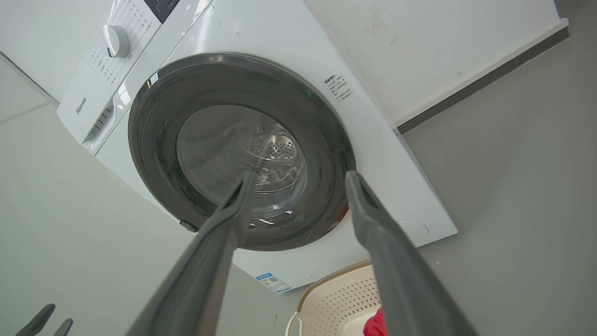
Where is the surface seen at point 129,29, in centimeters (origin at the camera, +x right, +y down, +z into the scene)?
(-29.7, -24.3, 40.6)

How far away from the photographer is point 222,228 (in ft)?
0.291

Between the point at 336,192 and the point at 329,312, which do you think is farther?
the point at 329,312

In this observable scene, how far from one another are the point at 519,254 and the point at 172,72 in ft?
2.485

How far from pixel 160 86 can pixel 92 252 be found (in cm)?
103.4

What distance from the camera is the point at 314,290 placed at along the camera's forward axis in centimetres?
58.2

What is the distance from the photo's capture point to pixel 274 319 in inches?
31.36

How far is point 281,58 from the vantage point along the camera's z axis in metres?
0.385

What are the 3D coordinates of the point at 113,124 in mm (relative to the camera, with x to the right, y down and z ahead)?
(-405, -91, 512)

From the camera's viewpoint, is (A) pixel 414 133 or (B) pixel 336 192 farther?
(A) pixel 414 133

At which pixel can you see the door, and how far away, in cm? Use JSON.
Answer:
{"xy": [154, 139], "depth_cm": 48.5}

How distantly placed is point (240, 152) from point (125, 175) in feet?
1.007

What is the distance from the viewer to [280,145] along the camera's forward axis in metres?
0.538

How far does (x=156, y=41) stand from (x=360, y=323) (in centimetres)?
76.2

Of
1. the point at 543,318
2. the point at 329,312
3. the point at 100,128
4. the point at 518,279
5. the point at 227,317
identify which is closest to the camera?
the point at 543,318

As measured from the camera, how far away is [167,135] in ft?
1.602

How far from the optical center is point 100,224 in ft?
3.541

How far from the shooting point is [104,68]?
453 millimetres
